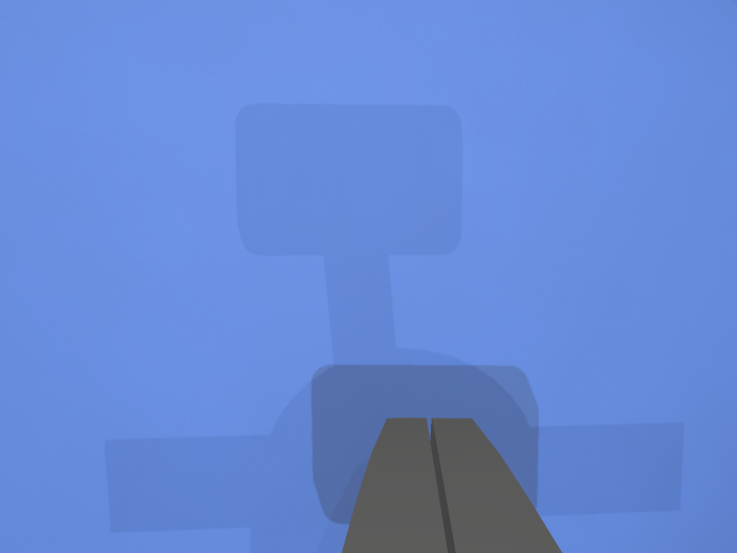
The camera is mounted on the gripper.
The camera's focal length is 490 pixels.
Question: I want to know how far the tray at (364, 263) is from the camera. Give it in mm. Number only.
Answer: 112

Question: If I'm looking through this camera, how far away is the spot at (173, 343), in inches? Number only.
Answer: 4.4

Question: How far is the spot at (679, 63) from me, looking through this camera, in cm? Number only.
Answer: 11.2

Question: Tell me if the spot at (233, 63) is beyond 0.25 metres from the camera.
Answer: no

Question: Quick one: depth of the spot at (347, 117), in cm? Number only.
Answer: 10.9

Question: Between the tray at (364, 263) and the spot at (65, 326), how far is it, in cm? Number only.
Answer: 6.8

